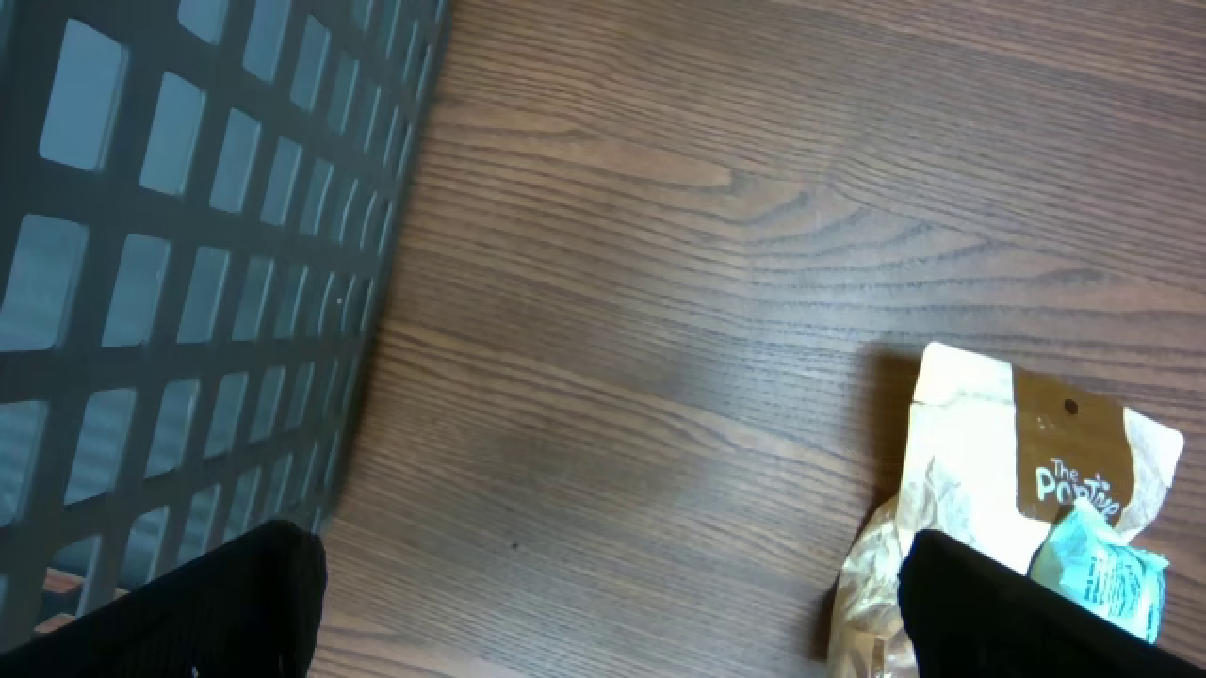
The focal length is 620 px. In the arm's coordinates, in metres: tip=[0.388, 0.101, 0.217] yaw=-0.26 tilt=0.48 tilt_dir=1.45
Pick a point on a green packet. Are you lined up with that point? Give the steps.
Green packet: pixel (1103, 573)
Where the gripper would land: (632, 412)
Offset right in the image ≈ 0.185 m
Offset up in the image ≈ -0.053 m
Image right, in the arm's axes = (cos(yaw), sin(yaw)) = (cos(-0.26), sin(-0.26)) = (0.966, -0.257)
Image up, in the arm's axes = (-sin(yaw), cos(yaw)) = (0.257, 0.966)
Move = offset right × image right + offset up × image up = 0.185 × (0.966, -0.257) + (-0.053) × (0.257, 0.966) = (0.165, -0.099) m
Goal = tip + move = (0.388, 0.101) + (0.165, -0.099) = (0.553, 0.002) m
Length of the move = √(0.165² + (-0.099)²) = 0.192 m
Lined up (within 0.02 m)? 0.192 ≥ 0.02, so no
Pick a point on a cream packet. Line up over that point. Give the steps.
Cream packet: pixel (1024, 443)
Where the gripper would land: (632, 412)
Offset right in the image ≈ 0.166 m
Offset up in the image ≈ -0.006 m
Image right, in the arm's axes = (cos(yaw), sin(yaw)) = (cos(-0.26), sin(-0.26)) = (0.966, -0.257)
Image up, in the arm's axes = (-sin(yaw), cos(yaw)) = (0.257, 0.966)
Move = offset right × image right + offset up × image up = 0.166 × (0.966, -0.257) + (-0.006) × (0.257, 0.966) = (0.159, -0.048) m
Goal = tip + move = (0.388, 0.101) + (0.159, -0.048) = (0.547, 0.053) m
Length of the move = √(0.159² + (-0.048)²) = 0.166 m
Lined up already (within 0.02 m)? 0.166 ≥ 0.02, so no
